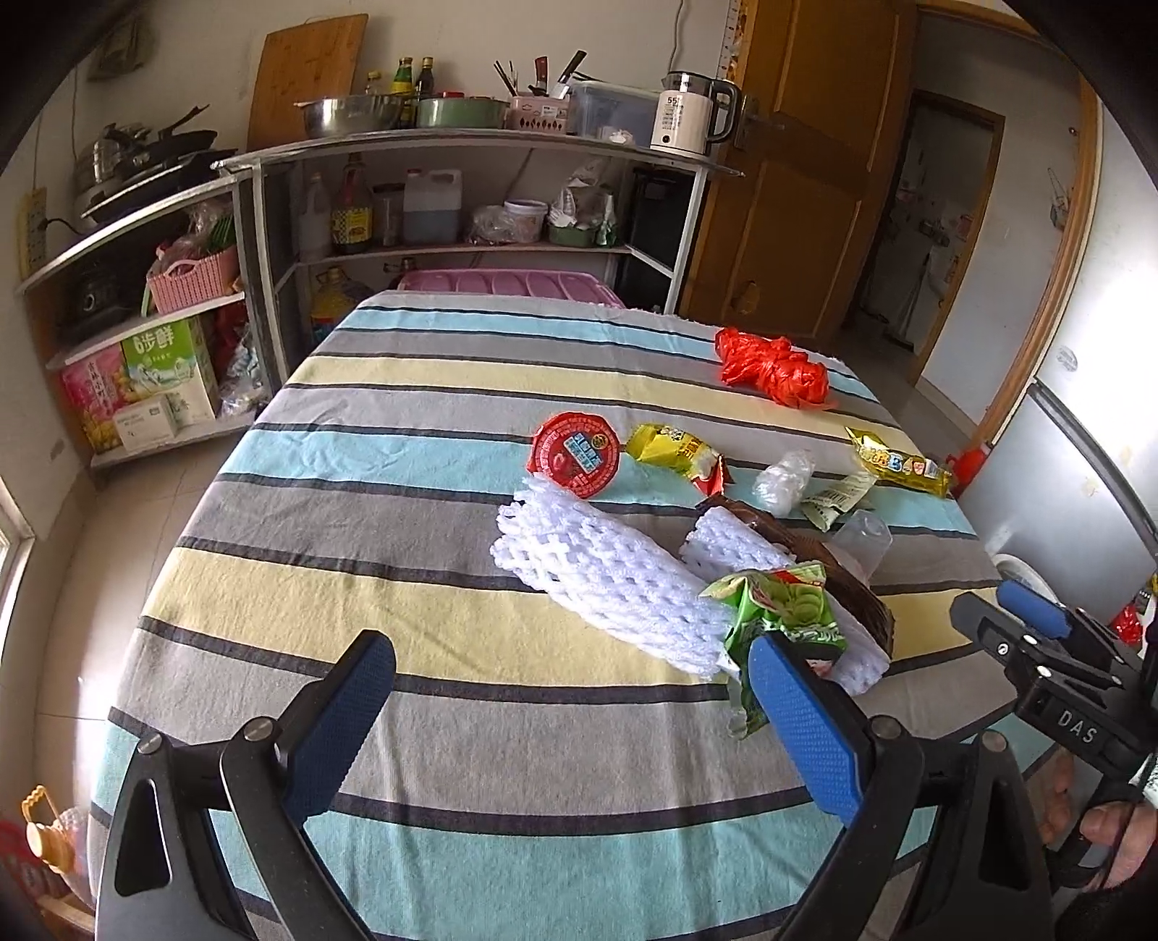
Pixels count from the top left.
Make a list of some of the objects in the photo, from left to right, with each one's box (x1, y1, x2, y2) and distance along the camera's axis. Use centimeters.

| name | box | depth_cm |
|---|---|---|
| crumpled clear plastic | [220, 324, 269, 417] | 85.5 |
| pink plastic basket | [398, 269, 625, 308] | 103.7 |
| crumpled clear plastic | [468, 205, 528, 245] | 101.3 |
| white foam fruit net | [491, 475, 734, 678] | 16.3 |
| red round lid | [528, 412, 620, 499] | 22.2 |
| yellow snack wrapper | [625, 423, 731, 496] | 24.7 |
| white foam fruit net | [680, 507, 796, 582] | 18.8 |
| green snack wrapper | [701, 562, 847, 738] | 15.1 |
| red plastic bag | [714, 327, 832, 408] | 32.3 |
| crumpled clear plastic | [753, 450, 815, 518] | 23.3 |
| clear plastic cup | [826, 510, 892, 586] | 19.5 |
| yellow snack wrapper | [846, 428, 952, 499] | 28.3 |

